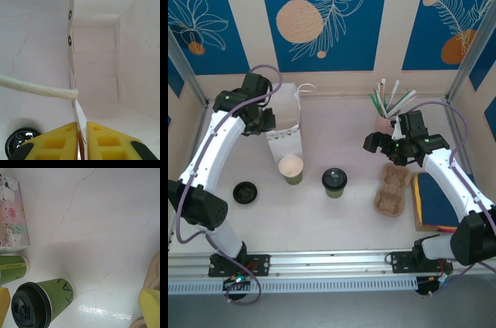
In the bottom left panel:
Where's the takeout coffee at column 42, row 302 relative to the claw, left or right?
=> Left
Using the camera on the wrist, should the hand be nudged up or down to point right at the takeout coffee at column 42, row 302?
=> Down
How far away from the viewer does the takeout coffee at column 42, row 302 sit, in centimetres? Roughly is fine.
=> 21 cm
